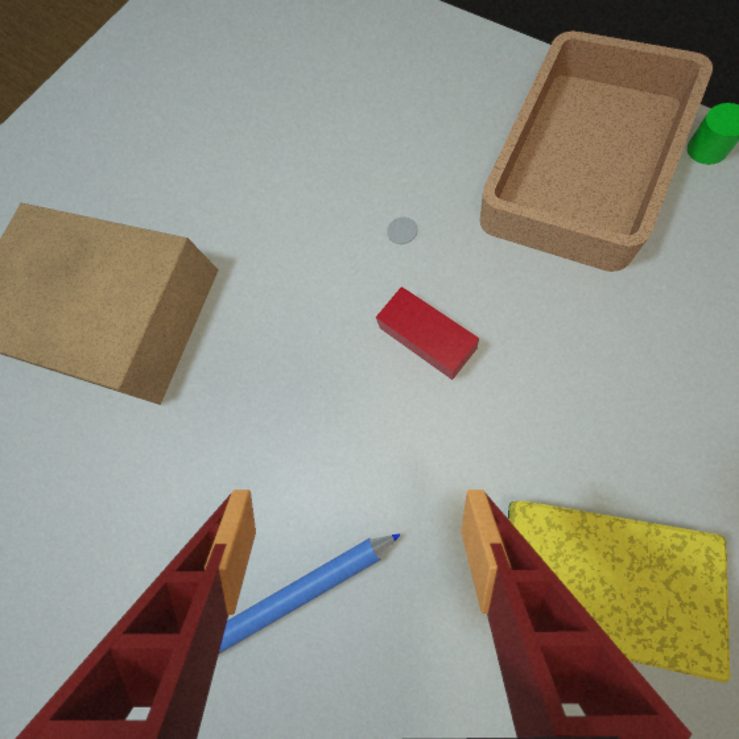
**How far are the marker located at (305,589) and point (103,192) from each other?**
398 millimeters.

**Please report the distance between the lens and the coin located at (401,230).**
367 millimeters.

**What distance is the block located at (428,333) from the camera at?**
318 millimeters.

